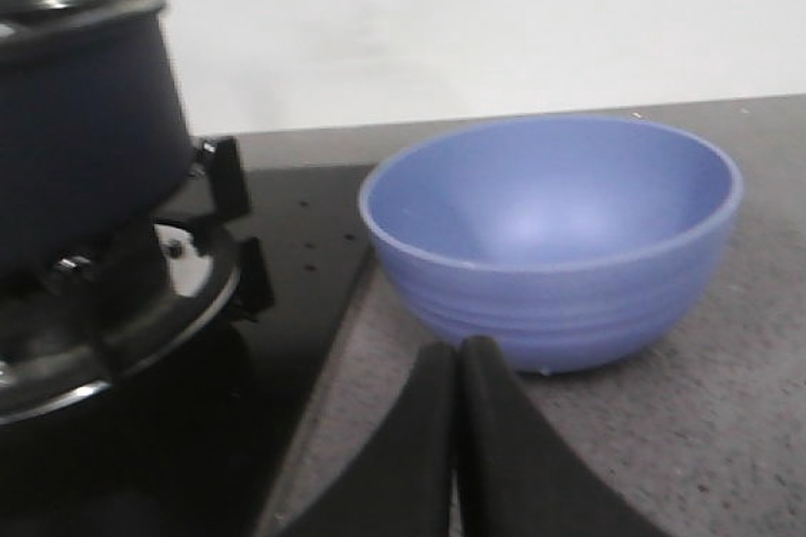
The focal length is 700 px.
Estimate the distance between the camera and the lighter blue bowl near [550, 239].
Options: 59.7 inches | 6.5 inches | 13.6 inches | 28.5 inches
13.6 inches
Would the lighter blue bowl near [550, 239] go between two walls 10 inches apart?
Options: No | Yes
Yes
What's the camera's distance to the pot near [80, 123]?
Options: 21.3 inches | 10.6 inches | 5.3 inches
10.6 inches
